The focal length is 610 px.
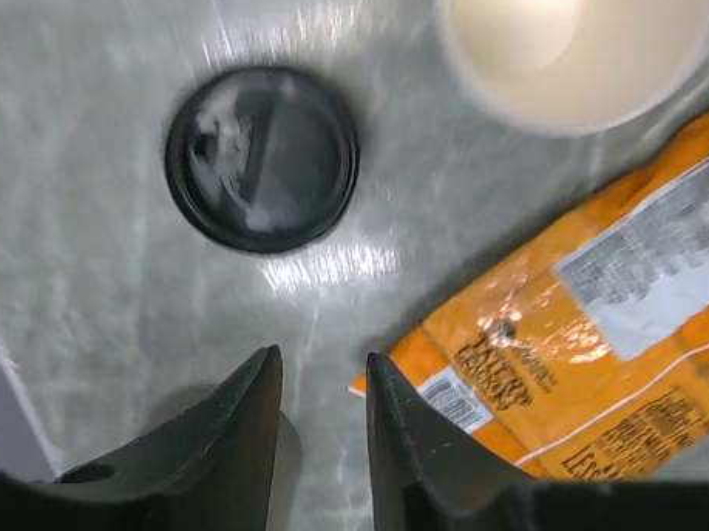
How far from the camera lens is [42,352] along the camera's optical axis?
1.220 feet

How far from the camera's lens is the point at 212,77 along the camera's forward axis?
311 mm

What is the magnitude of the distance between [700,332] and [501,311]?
0.321 ft

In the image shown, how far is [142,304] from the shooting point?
1.170 ft

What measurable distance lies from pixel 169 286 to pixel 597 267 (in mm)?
234

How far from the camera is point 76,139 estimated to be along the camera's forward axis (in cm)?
32.6

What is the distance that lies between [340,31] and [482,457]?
0.262 meters

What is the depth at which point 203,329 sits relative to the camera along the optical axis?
0.360 m

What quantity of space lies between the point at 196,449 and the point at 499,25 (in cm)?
27.1

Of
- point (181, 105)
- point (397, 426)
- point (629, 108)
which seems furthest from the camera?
point (181, 105)

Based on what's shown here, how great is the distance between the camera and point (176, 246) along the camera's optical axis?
1.125ft

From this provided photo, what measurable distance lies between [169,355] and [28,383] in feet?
0.325

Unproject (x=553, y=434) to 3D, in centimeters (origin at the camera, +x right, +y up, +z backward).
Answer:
(10.8, -9.2, -32.5)

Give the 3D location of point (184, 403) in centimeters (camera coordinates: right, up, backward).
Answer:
(-10.7, -8.8, -37.7)

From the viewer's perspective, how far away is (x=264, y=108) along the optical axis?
0.292 m

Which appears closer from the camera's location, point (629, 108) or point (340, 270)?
point (629, 108)

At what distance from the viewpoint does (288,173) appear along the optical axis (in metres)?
0.303

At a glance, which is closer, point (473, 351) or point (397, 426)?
point (397, 426)

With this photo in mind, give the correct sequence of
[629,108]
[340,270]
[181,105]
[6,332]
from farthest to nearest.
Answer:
[6,332]
[340,270]
[181,105]
[629,108]

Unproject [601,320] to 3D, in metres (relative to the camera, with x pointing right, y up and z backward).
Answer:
(0.123, -0.027, -0.301)

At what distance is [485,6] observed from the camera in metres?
0.293

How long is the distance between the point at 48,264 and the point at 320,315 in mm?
163

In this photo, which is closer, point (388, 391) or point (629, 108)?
point (388, 391)
